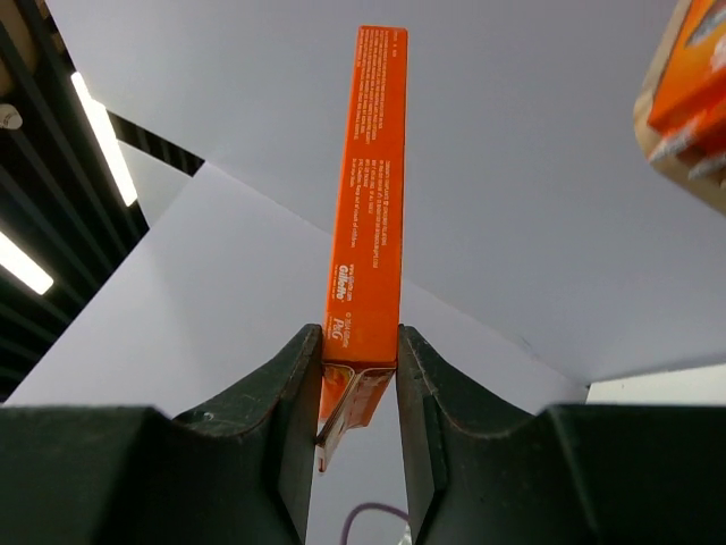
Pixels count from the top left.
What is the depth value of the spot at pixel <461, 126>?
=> 57.6 cm
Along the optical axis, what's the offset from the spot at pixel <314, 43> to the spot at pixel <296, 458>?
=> -47.9 cm
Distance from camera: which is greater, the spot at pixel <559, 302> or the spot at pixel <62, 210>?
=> The spot at pixel <62, 210>
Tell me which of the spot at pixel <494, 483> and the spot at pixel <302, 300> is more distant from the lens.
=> The spot at pixel <302, 300>
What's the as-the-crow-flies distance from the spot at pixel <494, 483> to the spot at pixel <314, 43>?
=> 61.5 cm
